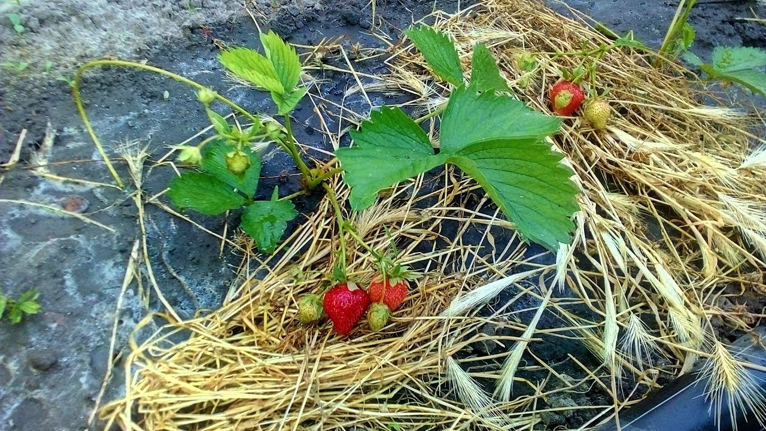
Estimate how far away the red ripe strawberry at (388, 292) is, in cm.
37.5
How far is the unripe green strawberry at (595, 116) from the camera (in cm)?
48.6
